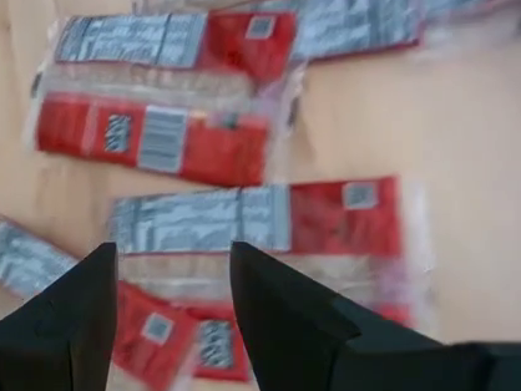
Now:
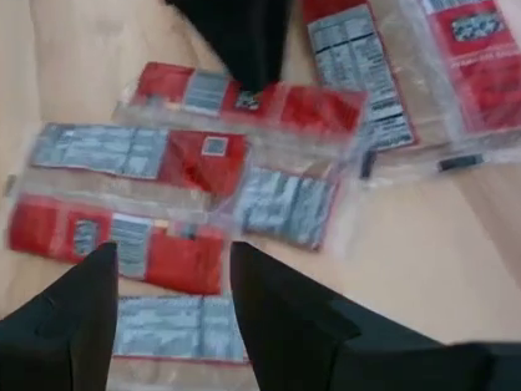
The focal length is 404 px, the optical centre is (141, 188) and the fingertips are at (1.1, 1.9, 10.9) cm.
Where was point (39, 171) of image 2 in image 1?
[66, 66]
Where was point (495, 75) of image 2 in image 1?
out of view
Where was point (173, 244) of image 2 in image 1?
[212, 136]
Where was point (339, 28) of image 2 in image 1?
out of view
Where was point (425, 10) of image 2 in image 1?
out of view
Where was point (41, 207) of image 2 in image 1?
[70, 105]
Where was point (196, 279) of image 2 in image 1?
[235, 171]
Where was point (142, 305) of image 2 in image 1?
[178, 201]
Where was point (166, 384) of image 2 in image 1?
[204, 276]
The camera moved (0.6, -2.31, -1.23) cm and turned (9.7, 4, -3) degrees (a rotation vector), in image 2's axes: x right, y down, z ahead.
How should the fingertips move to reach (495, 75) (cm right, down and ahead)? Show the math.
Same point in image 1: out of view, so can't triangulate
Depth ≈ 22.8 cm
Right of the camera ≈ 20.3 cm
Down from the camera ≈ -6.5 cm
From the fingertips = (right, down, depth) - fingertips = (20.3, -6.5, 22.8) - (1.1, 1.9, 10.9) = (19.2, -8.4, 11.9) cm
If I closed now, would that point be between the fingertips? no
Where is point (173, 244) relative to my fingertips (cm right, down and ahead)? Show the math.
Same point in image 1: (212, 136)
Lens distortion: small
With the camera's turn undone = (212, 136) rotated by (-9.7, -4, 3) degrees = (184, 208)
Parallax in y = 208 - 244 = -36 px
Pixels from centre = 208 - 188 = 20 px
Depth = (focal length × move down - pixels from centre × move ahead) / parallax = (404 × (-2.31) - 20 × (-1.23)) / (-36) = (-933.24 - (-24.6)) / (-36) = -908.64 / (-36) = 25.2 cm
Right of the camera = (x - centre x) × depth / focal length = (173 - 141) × 25.2 / 404 = 2.0 cm
Down from the camera = (y - centre y) × depth / focal length = (244 - 188) × 25.2 / 404 = 3.5 cm
From the fingertips = (right, down, depth) - fingertips = (2.0, 3.5, 25.2) - (1.1, 1.9, 10.9) = (0.9, 1.6, 14.3) cm
If I closed now, would that point be between the fingertips? no
